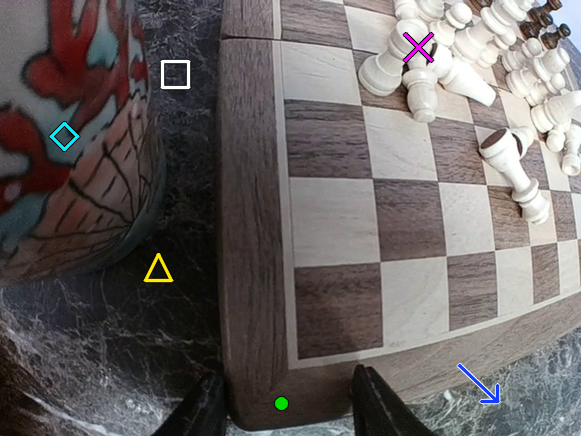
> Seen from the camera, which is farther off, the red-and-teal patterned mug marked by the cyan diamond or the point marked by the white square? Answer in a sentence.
Of the red-and-teal patterned mug marked by the cyan diamond and the point marked by the white square, the one farther from the camera is the point marked by the white square.
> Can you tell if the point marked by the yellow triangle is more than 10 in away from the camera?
no
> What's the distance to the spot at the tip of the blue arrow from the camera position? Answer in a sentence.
The distance between the lens and the spot at the tip of the blue arrow is 5.2 in.
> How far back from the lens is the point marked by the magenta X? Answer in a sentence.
The distance from the camera to the point marked by the magenta X is 3.4 in.
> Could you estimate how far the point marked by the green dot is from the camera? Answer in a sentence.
The point marked by the green dot sits 3.5 in from the camera.
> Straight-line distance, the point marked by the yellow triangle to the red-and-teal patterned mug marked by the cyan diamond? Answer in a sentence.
The straight-line distance between the point marked by the yellow triangle and the red-and-teal patterned mug marked by the cyan diamond is 3.5 in.
